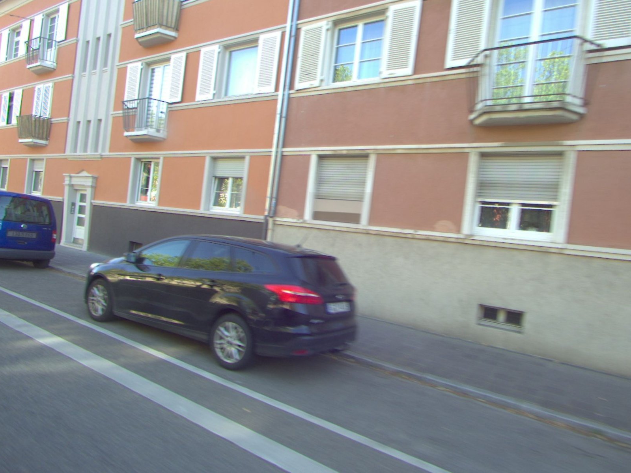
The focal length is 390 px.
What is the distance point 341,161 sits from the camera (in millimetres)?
9148

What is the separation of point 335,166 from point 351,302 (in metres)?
4.83

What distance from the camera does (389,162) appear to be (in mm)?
8297

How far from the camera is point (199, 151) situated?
38.2ft

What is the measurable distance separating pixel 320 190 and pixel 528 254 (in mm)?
4740

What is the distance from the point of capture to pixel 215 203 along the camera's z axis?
1176 centimetres

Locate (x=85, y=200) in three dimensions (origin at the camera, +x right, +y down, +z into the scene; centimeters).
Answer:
(-843, -127, 1481)

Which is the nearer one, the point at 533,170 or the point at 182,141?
the point at 533,170

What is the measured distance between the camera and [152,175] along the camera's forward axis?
13329mm

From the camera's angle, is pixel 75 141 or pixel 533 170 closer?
pixel 533 170

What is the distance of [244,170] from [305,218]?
7.91ft

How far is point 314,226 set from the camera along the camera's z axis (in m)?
9.14

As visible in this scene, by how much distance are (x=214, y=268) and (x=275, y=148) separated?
5517 millimetres

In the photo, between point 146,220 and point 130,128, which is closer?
point 146,220

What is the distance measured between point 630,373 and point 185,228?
1087 centimetres

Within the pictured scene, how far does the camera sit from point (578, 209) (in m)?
6.29

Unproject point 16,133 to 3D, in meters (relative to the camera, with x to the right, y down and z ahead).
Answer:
(-13.93, -4.64, 19.06)

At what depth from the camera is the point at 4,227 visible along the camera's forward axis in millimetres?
9432

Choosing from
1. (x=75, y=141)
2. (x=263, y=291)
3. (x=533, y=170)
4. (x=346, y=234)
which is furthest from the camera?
(x=75, y=141)

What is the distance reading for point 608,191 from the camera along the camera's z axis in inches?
240

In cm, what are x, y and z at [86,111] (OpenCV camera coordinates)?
(-880, -462, 1559)

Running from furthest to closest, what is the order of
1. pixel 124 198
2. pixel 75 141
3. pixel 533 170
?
1. pixel 75 141
2. pixel 124 198
3. pixel 533 170

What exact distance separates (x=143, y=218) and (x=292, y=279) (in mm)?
10153
